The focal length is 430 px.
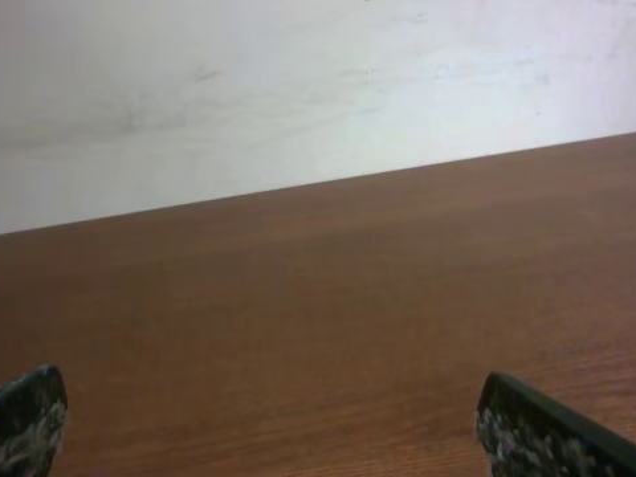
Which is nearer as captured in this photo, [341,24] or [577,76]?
[341,24]

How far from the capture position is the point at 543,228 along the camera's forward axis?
47.0 cm

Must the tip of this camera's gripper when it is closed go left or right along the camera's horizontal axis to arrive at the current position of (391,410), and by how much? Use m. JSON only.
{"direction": "right", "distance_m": 0.057}

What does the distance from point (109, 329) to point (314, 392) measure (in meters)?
0.210

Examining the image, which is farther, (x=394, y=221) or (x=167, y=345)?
(x=394, y=221)

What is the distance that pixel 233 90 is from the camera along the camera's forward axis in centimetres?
55.4

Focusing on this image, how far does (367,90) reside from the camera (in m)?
0.583

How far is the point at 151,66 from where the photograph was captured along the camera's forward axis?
52.4 centimetres

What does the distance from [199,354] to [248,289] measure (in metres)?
0.091

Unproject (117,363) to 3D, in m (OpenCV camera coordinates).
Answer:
(-0.168, 0.105, 0.345)

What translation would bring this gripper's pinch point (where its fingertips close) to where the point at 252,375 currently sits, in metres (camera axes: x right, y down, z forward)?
(-0.041, 0.071, 0.230)

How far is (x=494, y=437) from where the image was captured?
0.094 m

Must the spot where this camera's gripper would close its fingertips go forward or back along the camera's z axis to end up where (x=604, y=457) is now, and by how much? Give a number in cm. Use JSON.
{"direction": "back", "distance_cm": 2.8}

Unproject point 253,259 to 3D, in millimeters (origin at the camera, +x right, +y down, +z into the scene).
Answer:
(-72, 23, 472)

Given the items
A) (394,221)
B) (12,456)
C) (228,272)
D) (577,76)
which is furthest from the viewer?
(577,76)

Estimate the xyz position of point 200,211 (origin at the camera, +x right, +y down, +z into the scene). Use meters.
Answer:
(-0.165, -0.038, 0.592)

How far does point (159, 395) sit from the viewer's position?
312 mm

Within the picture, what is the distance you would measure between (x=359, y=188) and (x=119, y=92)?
34.0cm

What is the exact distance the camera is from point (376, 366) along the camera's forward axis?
1.062 ft

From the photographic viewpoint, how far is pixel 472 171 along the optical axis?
613 millimetres

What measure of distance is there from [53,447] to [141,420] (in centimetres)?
23.8

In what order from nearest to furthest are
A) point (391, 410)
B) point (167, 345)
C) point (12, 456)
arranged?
point (12, 456) < point (391, 410) < point (167, 345)

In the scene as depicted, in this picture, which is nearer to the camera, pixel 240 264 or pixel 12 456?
pixel 12 456

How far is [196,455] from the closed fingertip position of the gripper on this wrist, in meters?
0.214

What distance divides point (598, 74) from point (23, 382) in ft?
2.443

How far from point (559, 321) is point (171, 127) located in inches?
19.24

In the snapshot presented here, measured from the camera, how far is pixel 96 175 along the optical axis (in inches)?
22.70
